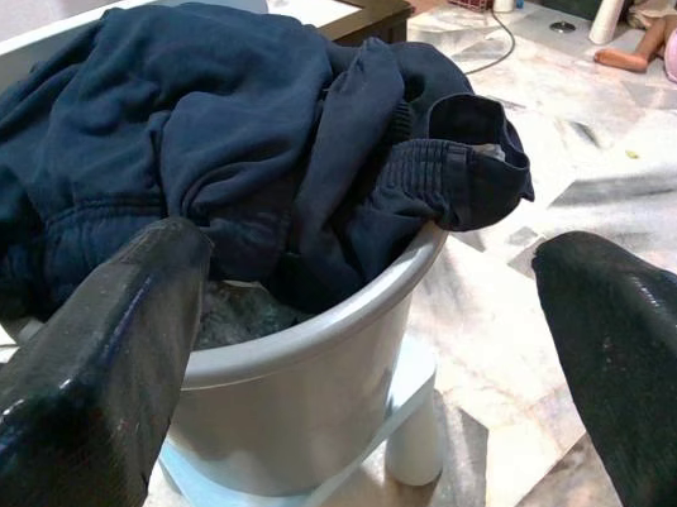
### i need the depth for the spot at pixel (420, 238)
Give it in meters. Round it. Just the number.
0.30

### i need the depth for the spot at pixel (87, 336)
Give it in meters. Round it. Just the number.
0.06

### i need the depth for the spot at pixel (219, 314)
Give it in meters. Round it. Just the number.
0.31

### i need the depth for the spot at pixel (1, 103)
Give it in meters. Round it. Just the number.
0.33

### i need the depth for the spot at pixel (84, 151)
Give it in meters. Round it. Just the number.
0.27

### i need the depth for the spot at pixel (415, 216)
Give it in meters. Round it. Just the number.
0.29

